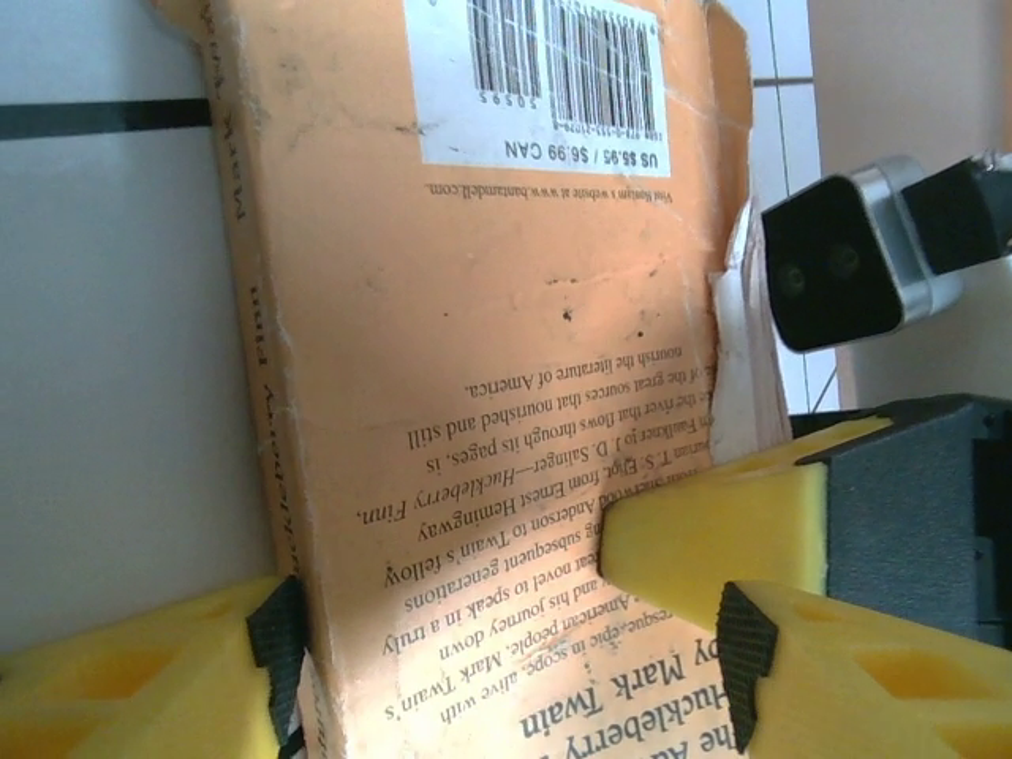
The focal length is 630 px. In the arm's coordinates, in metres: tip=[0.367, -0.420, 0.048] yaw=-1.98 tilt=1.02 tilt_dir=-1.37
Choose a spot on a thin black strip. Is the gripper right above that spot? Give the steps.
Thin black strip: at (60, 119)
Going straight down, the gripper lands at: (452, 596)
Gap right in the picture ≈ -0.050 m
Gap up in the picture ≈ 0.067 m
Picture right, in the arm's axes = (cos(yaw), sin(yaw)) = (cos(-1.98), sin(-1.98)) = (-0.398, -0.917)
Picture up, in the arm's axes = (-sin(yaw), cos(yaw)) = (0.917, -0.398)
Move = gap right × picture right + gap up × picture up = -0.050 × (-0.398, -0.917) + 0.067 × (0.917, -0.398) = (0.081, 0.019) m
Goal = tip + move = (0.367, -0.420) + (0.081, 0.019) = (0.448, -0.401) m
Length of the move = √(0.081² + 0.019²) = 0.083 m
Lined up (within 0.02 m)? 0.083 ≥ 0.02, so no
